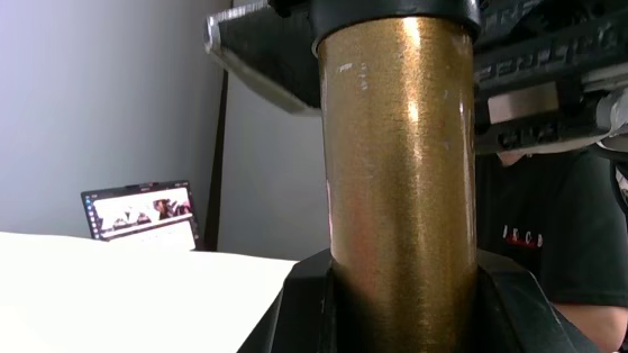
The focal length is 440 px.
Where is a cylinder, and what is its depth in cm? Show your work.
Position in the image: (396, 75)
Opposite edges: (332, 255), (475, 249)
Apparent size = √((475 - 332)² + (255 - 249)²) = 143 px
True size ≈ 2.4 cm
Distance = focal length × true size / apparent size = 440 × 2.4 / 143 = 7.4 cm
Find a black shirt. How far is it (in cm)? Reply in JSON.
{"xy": [551, 216], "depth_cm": 73.3}
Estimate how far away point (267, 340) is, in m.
0.07
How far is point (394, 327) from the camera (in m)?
0.07
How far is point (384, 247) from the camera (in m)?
0.07
